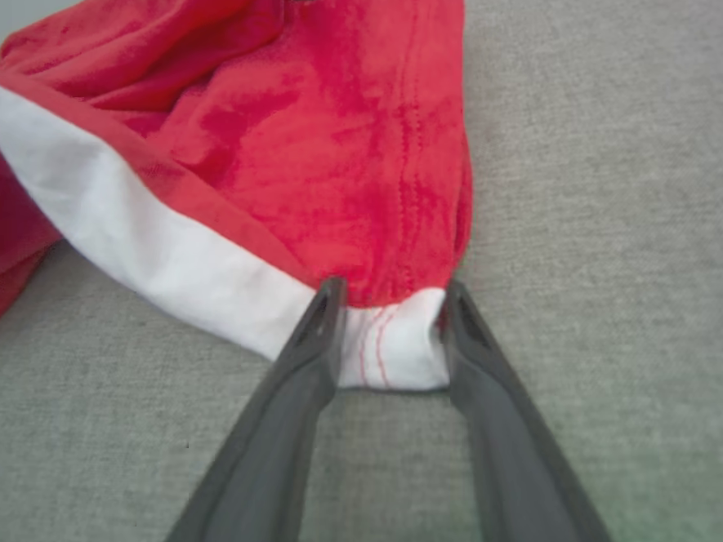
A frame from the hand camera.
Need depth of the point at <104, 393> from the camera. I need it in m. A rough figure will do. 0.11m
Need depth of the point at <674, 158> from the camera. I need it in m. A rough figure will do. 0.10m
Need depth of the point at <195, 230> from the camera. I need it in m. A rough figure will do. 0.11m
